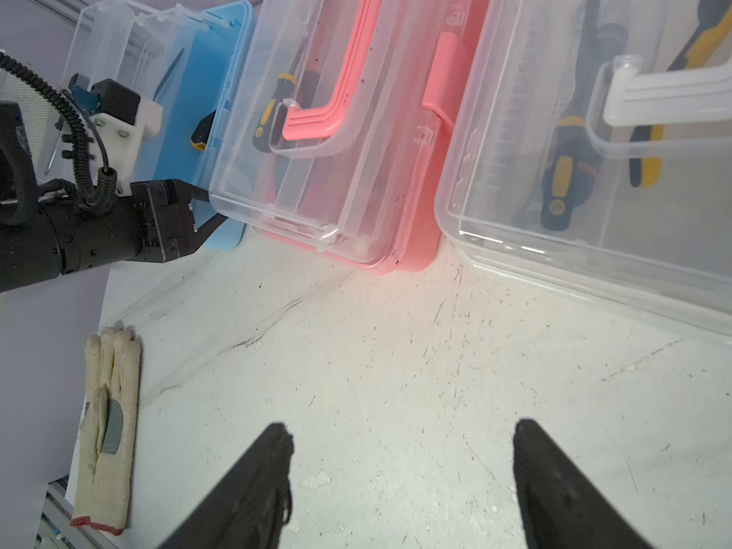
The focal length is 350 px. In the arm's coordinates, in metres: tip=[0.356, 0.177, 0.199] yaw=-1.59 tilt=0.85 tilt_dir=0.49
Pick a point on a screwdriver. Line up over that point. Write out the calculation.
Screwdriver: at (268, 112)
Going straight down, the gripper lands at: (524, 380)
Gap right in the image ≈ -0.145 m
Gap up in the image ≈ 0.177 m
Image right, in the arm's axes = (cos(yaw), sin(yaw)) = (cos(-1.59), sin(-1.59)) = (-0.019, -1.000)
Image up, in the arm's axes = (-sin(yaw), cos(yaw)) = (1.000, -0.019)
Move = gap right * image right + gap up * image up = -0.145 * (-0.019, -1.000) + 0.177 * (1.000, -0.019) = (0.180, 0.142) m
New position = tip + move = (0.356, 0.177) + (0.180, 0.142) = (0.536, 0.319) m
Length of the move = sqrt(0.180^2 + 0.142^2) = 0.229 m
Lined up to begin with (within 0.02 m)? 0.229 >= 0.02, so no
